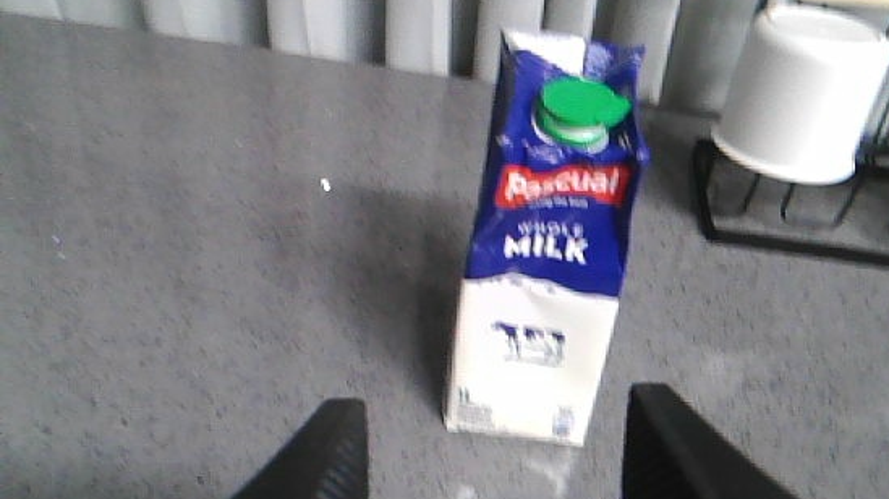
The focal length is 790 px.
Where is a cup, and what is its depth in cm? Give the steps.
Location: (812, 70)
Edges: (801, 181), (860, 20)
Apparent size = √((860 - 801)² + (181 - 20)²) = 171 px
Actual size ≈ 10.7 cm
Distance from the camera = focal length · actual size / apparent size = 790 · 10.7 / 171 = 49.4 cm
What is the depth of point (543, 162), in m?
0.313
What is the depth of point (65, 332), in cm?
44.4
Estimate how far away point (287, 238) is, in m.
0.527
